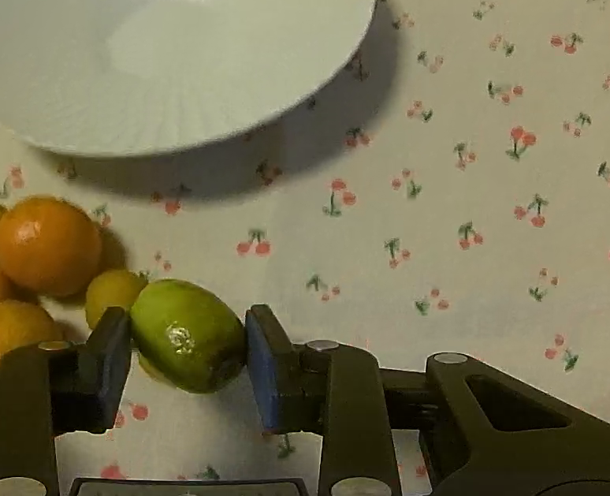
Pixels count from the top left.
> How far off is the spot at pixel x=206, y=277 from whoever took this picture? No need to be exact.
That's 23 centimetres.
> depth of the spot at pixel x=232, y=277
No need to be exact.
The camera is 23 centimetres from the spot at pixel x=232, y=277.
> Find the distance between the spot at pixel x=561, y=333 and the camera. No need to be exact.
It's 21 centimetres away.
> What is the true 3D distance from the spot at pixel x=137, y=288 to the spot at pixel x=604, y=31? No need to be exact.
About 26 centimetres, straight-line.
